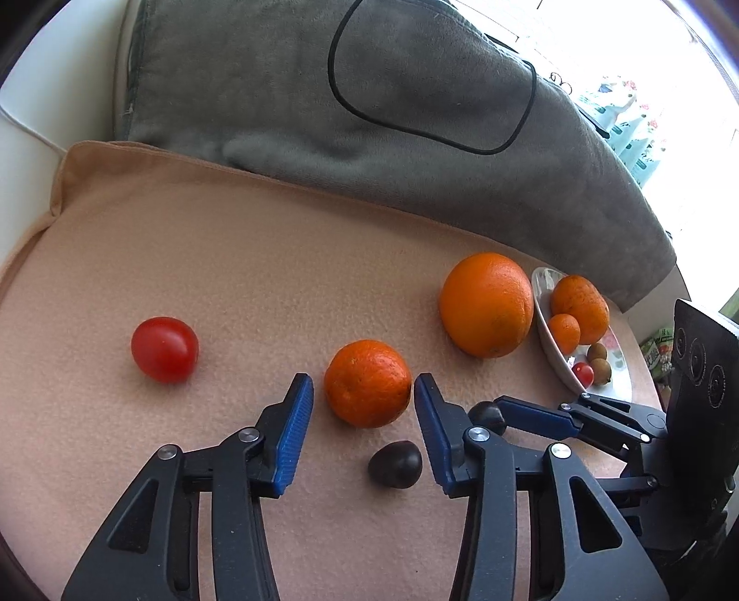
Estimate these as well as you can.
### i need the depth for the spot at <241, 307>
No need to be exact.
0.14m

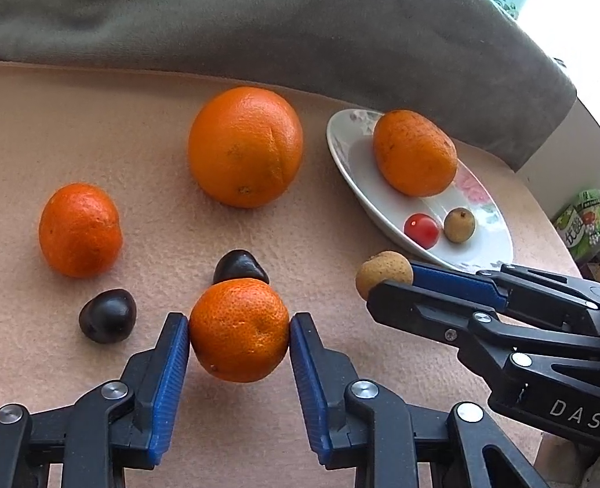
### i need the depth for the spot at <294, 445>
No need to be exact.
0.13m

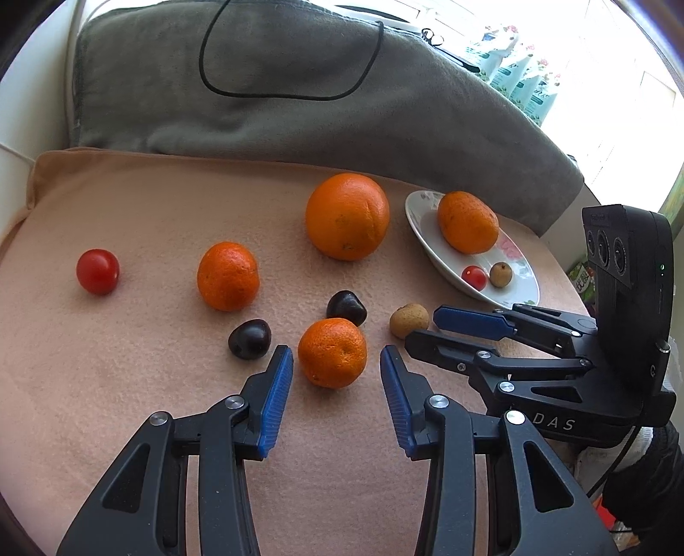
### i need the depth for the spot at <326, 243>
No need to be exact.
0.18m

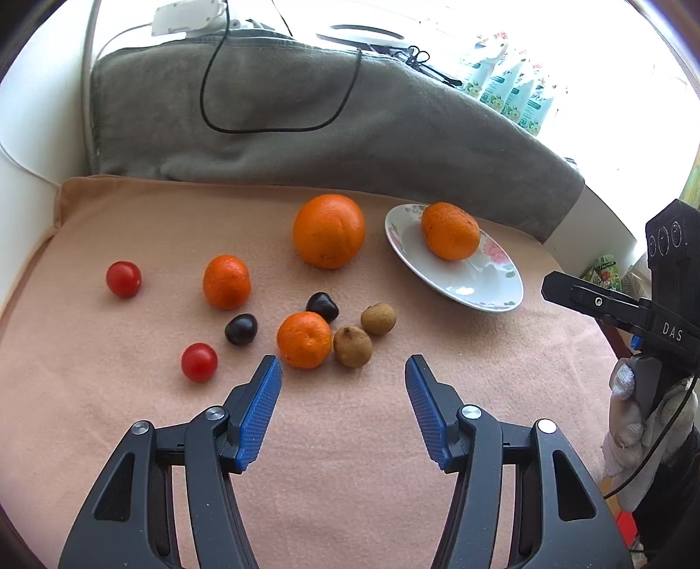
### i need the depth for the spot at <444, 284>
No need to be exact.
0.27m

